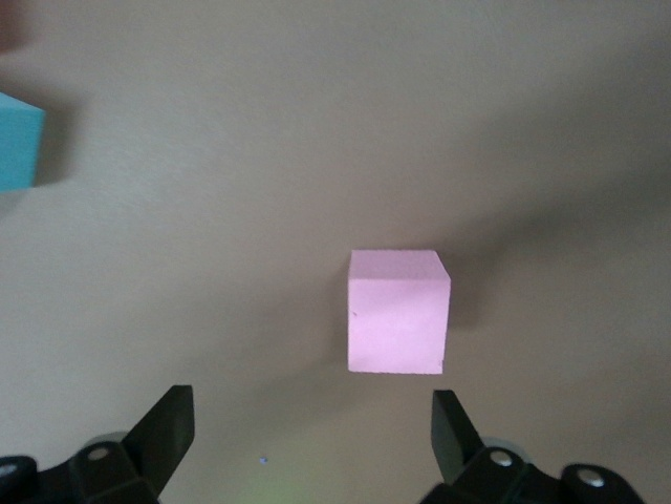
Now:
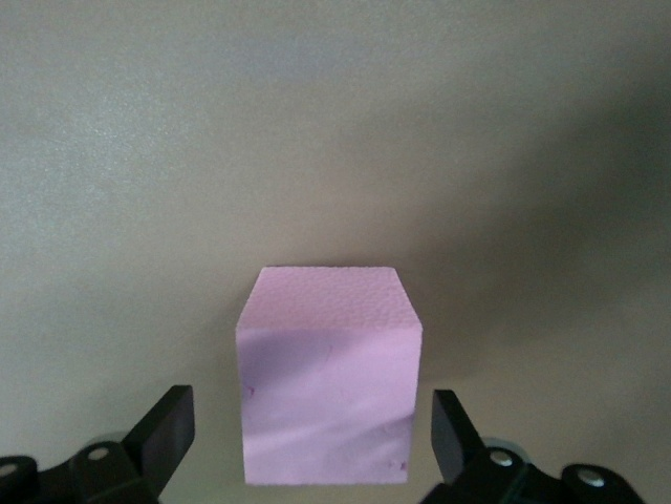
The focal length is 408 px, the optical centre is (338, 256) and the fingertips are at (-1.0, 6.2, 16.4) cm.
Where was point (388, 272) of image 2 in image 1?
[431, 253]
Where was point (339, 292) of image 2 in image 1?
[401, 263]
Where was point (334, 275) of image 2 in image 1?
[398, 254]
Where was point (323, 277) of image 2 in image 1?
[391, 255]
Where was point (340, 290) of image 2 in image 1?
[402, 262]
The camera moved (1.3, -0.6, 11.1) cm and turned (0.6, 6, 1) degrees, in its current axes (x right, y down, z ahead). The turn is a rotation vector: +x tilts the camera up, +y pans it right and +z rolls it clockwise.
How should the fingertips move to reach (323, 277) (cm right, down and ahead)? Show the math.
Match in image 1: (391, 255)
Lens distortion: small
Without the rotation = (391, 255) rotated by (-0.6, -6, -1) degrees = (348, 259)
Parallax in x = 348 - 323 = 25 px
Pixels from centre = 348 - 338 = 10 px
Depth = (focal length * move right - pixels from centre * move ahead) / parallax = (408 * 1.3 - 10 * 11.1) / 25 = (530.4 - 111) / 25 = 419.4 / 25 = 16.8 cm
Right of the camera = (x - centre x) * depth / focal length = (323 - 338) * 16.8 / 408 = -0.6 cm
Down from the camera = (y - centre y) * depth / focal length = (277 - 256) * 16.8 / 408 = 0.9 cm
From the fingertips = (right, down, depth) - fingertips = (-0.6, 0.9, 16.8) - (-1.0, 6.2, 16.4) = (0.4, -5.3, 0.4) cm
Between the fingers? no
